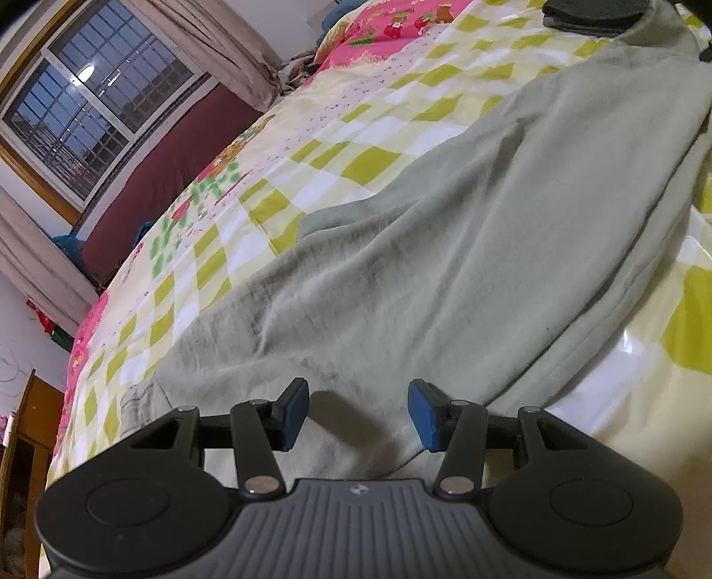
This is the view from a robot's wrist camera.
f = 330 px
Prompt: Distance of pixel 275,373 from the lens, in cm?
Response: 18.2 cm

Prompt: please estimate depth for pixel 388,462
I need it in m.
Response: 0.138 m

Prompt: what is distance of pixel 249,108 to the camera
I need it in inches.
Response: 68.0 in

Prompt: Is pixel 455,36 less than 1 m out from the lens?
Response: yes

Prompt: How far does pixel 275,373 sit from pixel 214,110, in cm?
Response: 212.6 cm

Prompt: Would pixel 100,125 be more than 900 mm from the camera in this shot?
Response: yes

